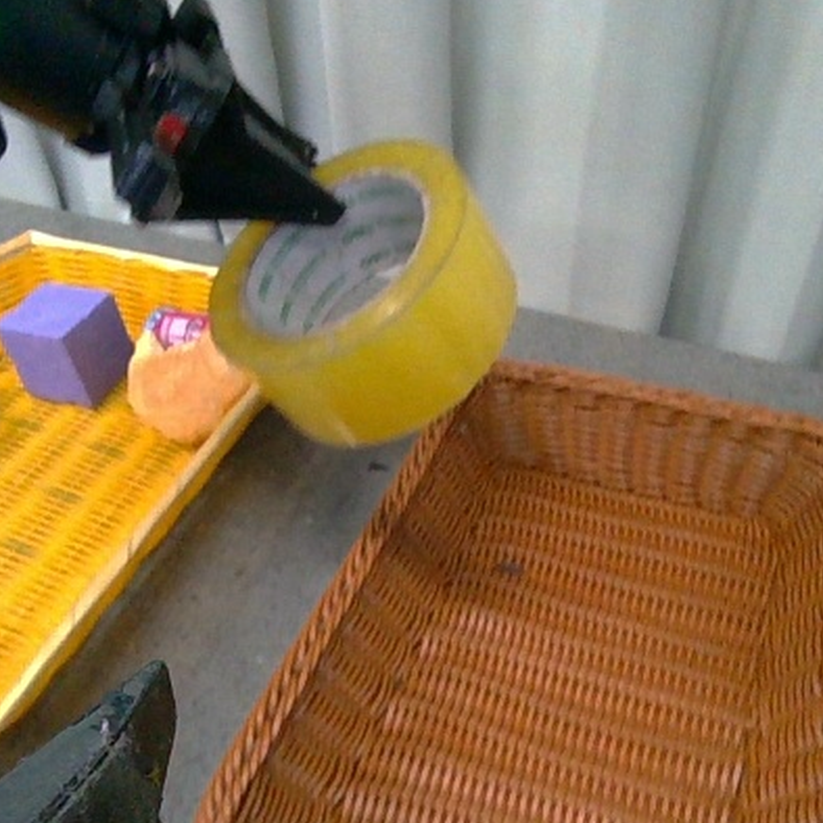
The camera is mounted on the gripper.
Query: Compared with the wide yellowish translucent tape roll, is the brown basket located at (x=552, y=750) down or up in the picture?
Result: Down.
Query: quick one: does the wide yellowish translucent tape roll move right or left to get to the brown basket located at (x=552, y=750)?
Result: Right.
